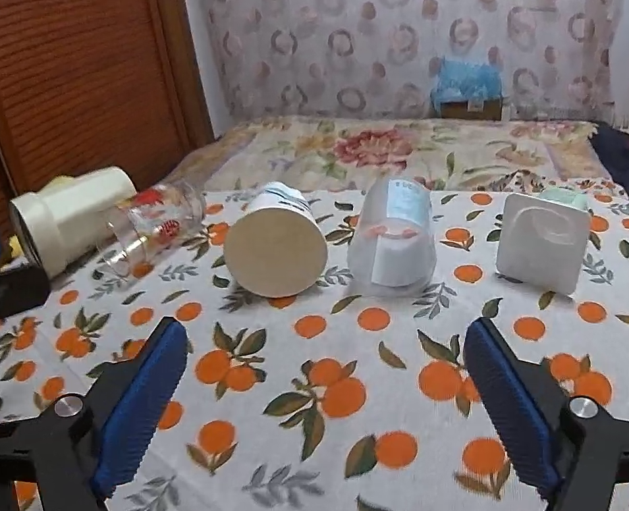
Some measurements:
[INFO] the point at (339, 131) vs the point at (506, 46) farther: point at (506, 46)
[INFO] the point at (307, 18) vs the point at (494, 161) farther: point at (307, 18)
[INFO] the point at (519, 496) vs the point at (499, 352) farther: point at (519, 496)
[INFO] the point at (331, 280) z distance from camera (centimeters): 30.4
